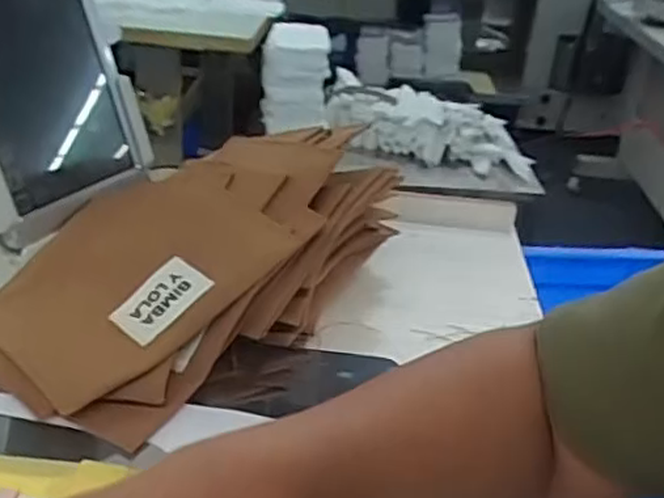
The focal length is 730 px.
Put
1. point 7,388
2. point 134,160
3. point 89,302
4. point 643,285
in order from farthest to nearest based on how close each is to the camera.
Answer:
point 134,160, point 89,302, point 7,388, point 643,285

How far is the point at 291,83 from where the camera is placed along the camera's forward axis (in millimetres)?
1677

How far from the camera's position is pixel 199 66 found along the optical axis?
267.6 centimetres

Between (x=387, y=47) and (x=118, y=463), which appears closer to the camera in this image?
(x=118, y=463)

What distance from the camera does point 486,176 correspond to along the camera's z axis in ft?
5.595

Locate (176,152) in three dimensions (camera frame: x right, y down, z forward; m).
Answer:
(-0.459, -0.284, 2.143)

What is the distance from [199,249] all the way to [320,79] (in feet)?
4.166

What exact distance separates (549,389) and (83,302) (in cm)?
28.8

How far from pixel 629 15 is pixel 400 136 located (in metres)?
1.354

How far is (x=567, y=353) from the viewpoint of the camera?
0.347 metres

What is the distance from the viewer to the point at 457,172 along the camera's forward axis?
1.733 m

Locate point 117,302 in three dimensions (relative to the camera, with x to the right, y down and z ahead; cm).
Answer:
(-13.6, 3.4, 45.9)

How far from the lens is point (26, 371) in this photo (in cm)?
41.9

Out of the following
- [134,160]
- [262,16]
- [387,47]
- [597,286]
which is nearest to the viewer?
[134,160]

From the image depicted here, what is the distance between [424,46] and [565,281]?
2.229 m

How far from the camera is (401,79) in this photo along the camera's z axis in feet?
9.003

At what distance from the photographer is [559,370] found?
345 millimetres

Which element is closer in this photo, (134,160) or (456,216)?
(134,160)

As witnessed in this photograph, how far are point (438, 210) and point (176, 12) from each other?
1.338 m

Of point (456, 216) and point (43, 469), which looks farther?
point (456, 216)

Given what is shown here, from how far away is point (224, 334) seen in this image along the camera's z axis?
0.453m

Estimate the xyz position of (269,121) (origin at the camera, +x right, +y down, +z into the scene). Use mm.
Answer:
(-148, -301, 1724)

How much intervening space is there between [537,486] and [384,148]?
148.9 centimetres
